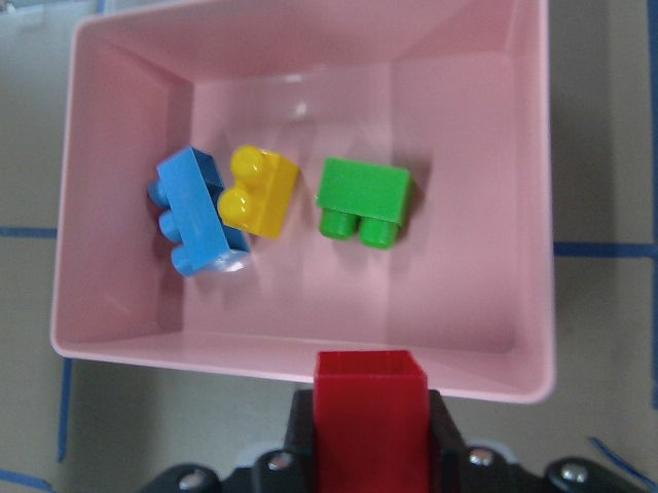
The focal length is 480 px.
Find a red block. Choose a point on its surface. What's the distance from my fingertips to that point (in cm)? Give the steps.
Where the fingertips would meet: pixel (366, 418), depth: about 16.0 cm
Red block: pixel (371, 401), depth: about 13.7 cm
Forward = object depth - fingertip depth = 13.7 - 16.0 = -2.3 cm
Right of the fingertips: about 0.0 cm
Down from the fingertips: about -1.3 cm
Distance = sqrt(forward^2 + right^2 + down^2) = sqrt((-2.3)^2 + 0.0^2 + (-1.3)^2) = 2.6 cm
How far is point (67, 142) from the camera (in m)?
0.345
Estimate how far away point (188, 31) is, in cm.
34.9
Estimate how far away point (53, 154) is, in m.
0.484
